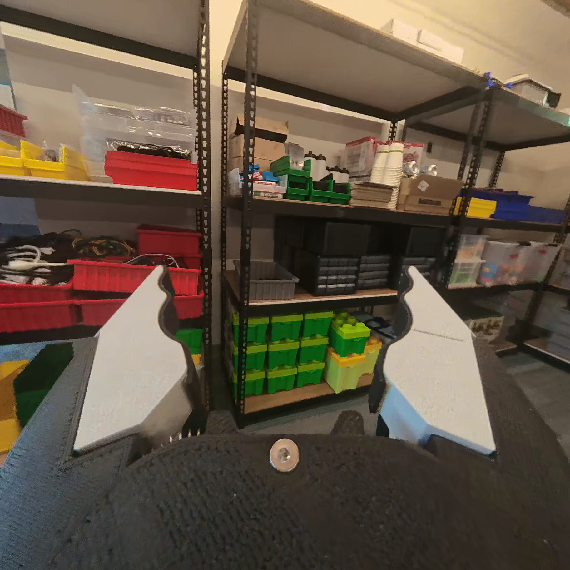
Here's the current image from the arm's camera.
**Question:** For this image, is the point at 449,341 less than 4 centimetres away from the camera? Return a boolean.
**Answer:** false

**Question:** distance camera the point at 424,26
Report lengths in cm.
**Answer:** around 170.1 centimetres

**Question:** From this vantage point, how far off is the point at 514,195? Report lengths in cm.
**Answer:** around 193.2 centimetres

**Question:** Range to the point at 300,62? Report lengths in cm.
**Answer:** around 119.3 centimetres

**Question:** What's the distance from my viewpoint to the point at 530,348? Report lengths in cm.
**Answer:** around 228.1 centimetres

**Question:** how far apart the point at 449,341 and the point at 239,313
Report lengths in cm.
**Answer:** around 111.7 centimetres

